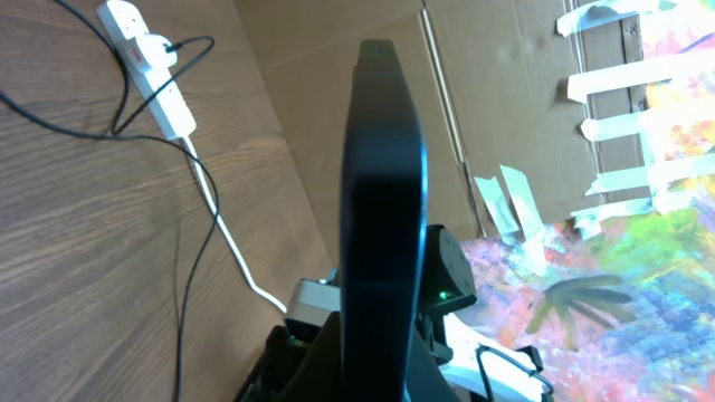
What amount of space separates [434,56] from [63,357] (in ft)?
2.85

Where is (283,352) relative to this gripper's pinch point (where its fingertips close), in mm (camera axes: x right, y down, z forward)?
(-49, 66, 144)

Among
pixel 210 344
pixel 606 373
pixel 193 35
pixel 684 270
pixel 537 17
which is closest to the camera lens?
pixel 210 344

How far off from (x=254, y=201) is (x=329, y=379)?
744 mm

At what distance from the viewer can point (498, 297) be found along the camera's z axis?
41.49 inches

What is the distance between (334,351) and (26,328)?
16.69 inches

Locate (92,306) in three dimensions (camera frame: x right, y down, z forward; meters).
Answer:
(-0.300, 0.118, 0.405)

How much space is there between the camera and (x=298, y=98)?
3.166 feet

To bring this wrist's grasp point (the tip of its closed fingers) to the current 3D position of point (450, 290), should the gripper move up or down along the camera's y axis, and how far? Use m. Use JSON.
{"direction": "down", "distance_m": 0.035}

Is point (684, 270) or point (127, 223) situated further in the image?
point (684, 270)

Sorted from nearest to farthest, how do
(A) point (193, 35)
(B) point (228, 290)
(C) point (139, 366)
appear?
(C) point (139, 366)
(B) point (228, 290)
(A) point (193, 35)

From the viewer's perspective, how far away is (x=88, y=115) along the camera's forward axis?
45.9 centimetres

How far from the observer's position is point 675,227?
2.971 ft

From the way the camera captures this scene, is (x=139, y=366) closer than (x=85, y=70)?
Yes

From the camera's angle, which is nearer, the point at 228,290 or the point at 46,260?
the point at 46,260

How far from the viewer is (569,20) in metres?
0.81

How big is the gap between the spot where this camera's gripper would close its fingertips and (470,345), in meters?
0.34

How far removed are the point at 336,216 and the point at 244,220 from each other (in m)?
0.37

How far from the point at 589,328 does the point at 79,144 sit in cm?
124.5

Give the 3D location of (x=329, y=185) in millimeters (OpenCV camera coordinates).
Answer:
(-83, -44, 1029)

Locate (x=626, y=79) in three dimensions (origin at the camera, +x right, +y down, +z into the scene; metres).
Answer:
(0.613, -0.279, 0.823)

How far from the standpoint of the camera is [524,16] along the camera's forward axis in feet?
2.69

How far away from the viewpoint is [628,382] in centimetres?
105.6

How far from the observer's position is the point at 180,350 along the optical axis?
501 millimetres

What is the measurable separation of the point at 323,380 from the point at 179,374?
53.0 centimetres

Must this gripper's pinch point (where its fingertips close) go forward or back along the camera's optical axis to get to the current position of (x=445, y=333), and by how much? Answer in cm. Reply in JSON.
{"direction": "forward", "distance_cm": 27.1}

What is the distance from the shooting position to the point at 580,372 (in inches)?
42.36
